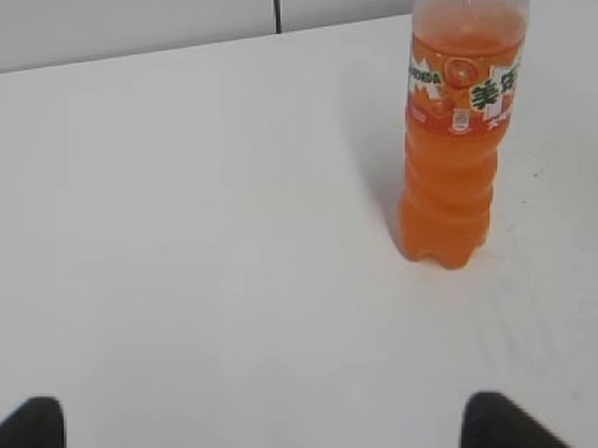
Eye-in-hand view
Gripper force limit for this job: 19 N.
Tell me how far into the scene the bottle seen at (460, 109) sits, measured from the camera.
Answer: Approx. 16.8 in
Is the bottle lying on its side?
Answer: No, the bottle is standing upright.
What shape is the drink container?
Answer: It is roughly cylindrical, with curved sides and a lobed base.
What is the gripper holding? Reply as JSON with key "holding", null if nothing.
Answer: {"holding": null}
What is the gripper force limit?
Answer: 19 N
